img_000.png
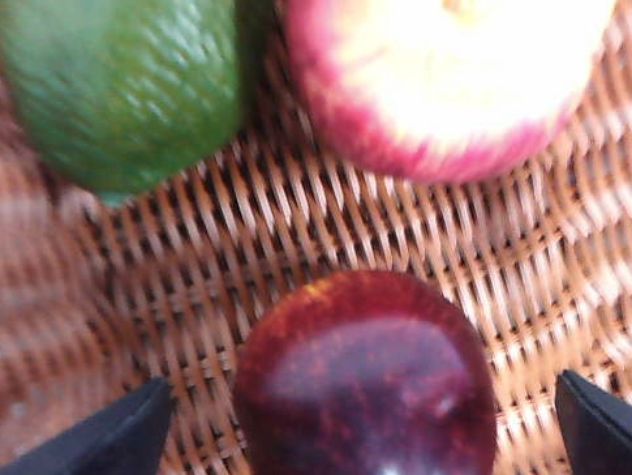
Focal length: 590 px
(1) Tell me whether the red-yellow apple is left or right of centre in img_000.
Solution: Right.
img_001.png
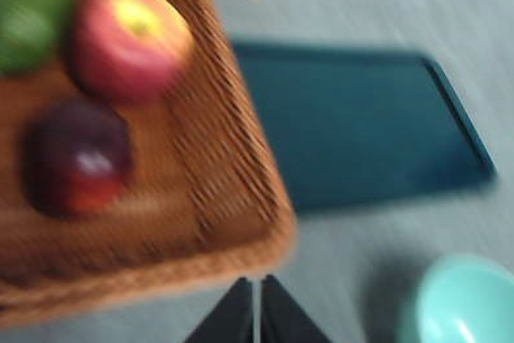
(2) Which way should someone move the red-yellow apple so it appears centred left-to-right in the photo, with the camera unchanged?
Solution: Right.
